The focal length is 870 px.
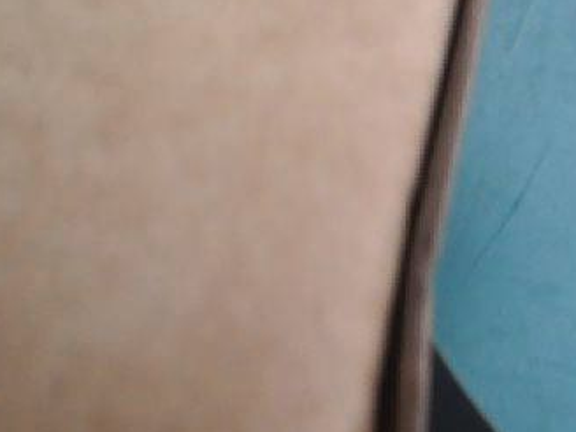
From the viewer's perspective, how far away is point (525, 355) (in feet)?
0.795

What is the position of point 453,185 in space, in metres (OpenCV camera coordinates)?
(0.046, -0.008, 0.238)

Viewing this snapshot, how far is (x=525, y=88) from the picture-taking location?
0.234m

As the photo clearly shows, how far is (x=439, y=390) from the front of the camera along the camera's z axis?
0.320ft

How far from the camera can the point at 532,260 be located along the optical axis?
0.239m

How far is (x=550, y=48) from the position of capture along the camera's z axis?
232mm

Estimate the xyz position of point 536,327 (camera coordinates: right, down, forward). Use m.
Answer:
(0.069, 0.031, 0.241)

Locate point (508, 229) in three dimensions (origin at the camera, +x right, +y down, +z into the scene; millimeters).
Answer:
(61, 4, 239)

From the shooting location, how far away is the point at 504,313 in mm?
242

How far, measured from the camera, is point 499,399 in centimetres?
24.4

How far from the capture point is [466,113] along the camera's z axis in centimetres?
23.3

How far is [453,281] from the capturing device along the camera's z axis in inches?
9.52
